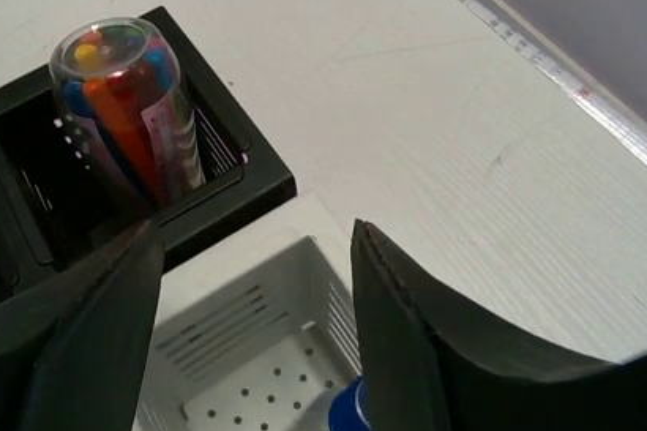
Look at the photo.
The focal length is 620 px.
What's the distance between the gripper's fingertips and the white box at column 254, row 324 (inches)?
4.2 inches

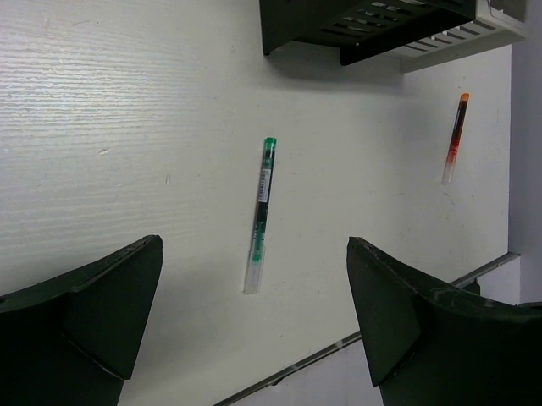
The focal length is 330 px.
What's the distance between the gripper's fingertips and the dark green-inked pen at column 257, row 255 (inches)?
6.1 inches

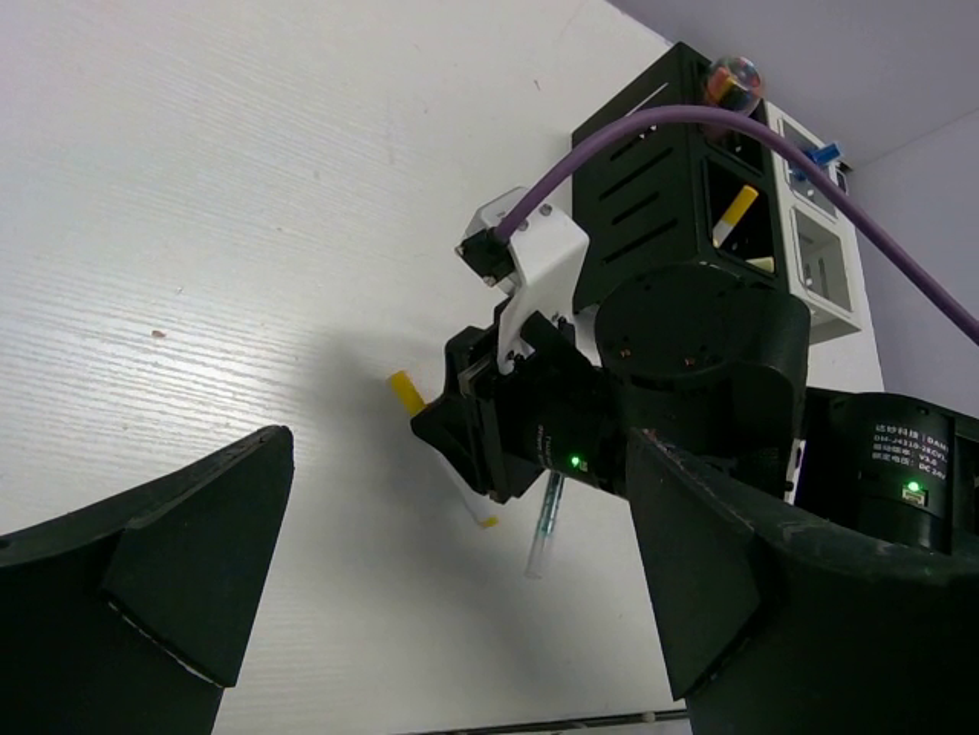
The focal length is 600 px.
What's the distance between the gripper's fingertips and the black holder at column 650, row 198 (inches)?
14.5 inches

